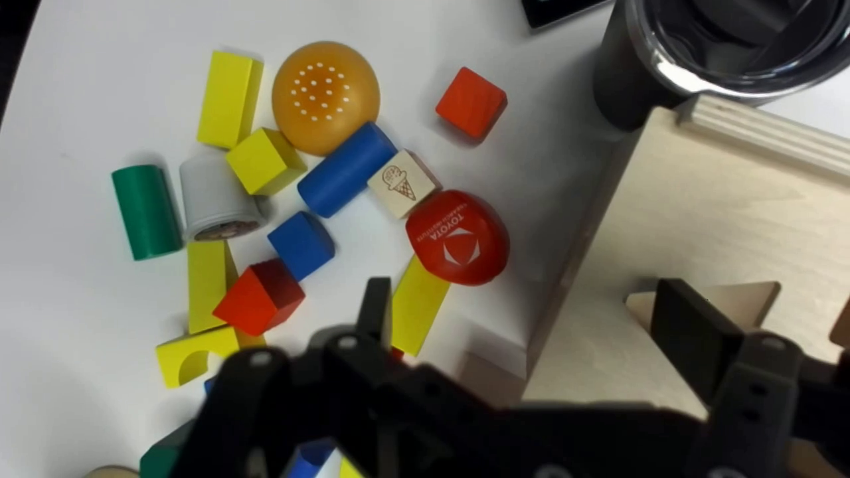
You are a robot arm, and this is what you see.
Input: Does the width of the orange dome exceed 100mm? Write 1 for yes and 0 for no.
Output: 0
Input: The orange dome — depth?
Output: Approximately 288mm.
